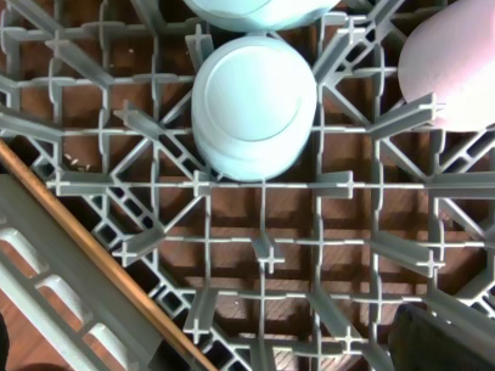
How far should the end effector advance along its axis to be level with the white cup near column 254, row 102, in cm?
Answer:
10.8
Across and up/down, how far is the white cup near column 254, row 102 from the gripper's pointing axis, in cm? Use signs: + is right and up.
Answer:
2.9, 3.6
